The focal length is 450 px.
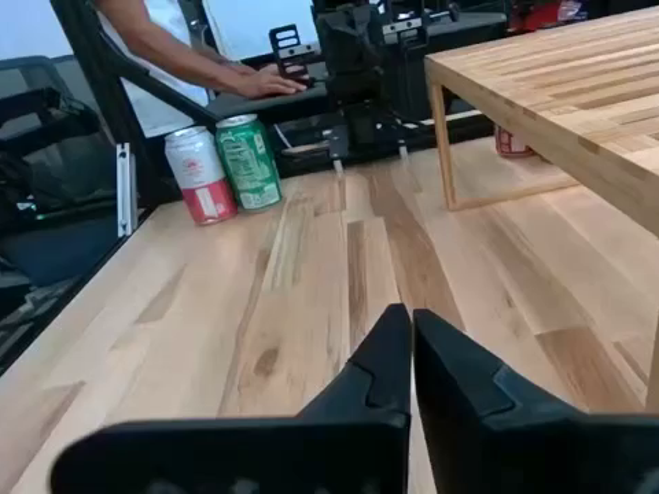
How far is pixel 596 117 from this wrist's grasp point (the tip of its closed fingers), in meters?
0.124

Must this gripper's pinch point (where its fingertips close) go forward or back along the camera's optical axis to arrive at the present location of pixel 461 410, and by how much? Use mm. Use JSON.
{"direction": "back", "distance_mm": 44}

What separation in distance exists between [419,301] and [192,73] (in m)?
0.486

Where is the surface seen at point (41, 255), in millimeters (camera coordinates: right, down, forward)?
(-422, 13, 703)

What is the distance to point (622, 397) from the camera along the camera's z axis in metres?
0.244

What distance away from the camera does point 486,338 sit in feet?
1.028

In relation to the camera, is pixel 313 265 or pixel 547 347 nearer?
pixel 547 347

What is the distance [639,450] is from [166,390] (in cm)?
36.6

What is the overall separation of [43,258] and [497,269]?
641 millimetres

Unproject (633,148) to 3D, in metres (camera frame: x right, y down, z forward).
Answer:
(0.098, -0.032, 0.132)

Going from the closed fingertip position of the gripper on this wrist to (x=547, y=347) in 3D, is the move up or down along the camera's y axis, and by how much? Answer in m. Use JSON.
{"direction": "down", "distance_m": 0.051}

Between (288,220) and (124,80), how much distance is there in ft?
1.133

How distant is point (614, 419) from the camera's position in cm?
3.4

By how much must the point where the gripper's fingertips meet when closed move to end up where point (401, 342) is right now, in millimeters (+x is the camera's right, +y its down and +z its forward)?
(-9, -1, -26)

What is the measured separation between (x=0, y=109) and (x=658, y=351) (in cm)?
88.9

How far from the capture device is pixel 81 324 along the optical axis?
1.561 feet

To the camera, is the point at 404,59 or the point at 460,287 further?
the point at 404,59

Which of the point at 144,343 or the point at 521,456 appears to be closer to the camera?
the point at 521,456

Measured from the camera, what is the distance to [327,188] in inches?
25.90

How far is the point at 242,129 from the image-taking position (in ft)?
1.905

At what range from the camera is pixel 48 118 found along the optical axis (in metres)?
0.779

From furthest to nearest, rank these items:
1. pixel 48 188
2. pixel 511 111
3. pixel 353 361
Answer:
pixel 48 188 > pixel 511 111 > pixel 353 361

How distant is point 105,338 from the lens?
440mm

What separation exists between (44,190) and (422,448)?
849 mm

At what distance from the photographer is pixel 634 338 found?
10.95 inches

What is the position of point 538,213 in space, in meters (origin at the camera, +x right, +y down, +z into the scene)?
(0.223, -0.036, 0.451)

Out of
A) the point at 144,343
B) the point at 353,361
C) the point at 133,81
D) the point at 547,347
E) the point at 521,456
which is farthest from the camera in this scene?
the point at 133,81
